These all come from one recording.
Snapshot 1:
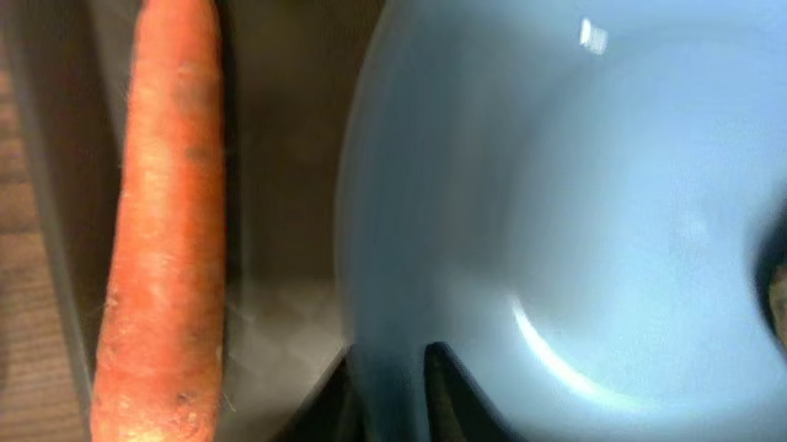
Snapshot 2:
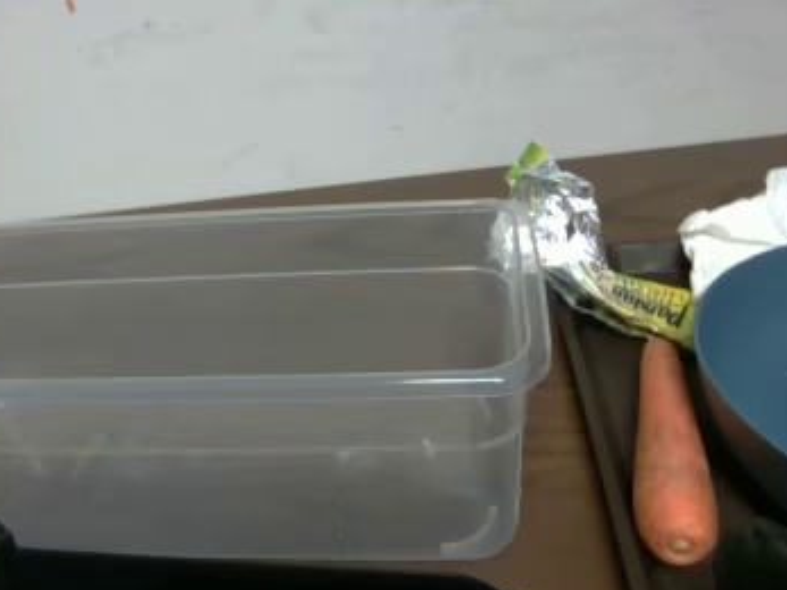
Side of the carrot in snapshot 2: right.
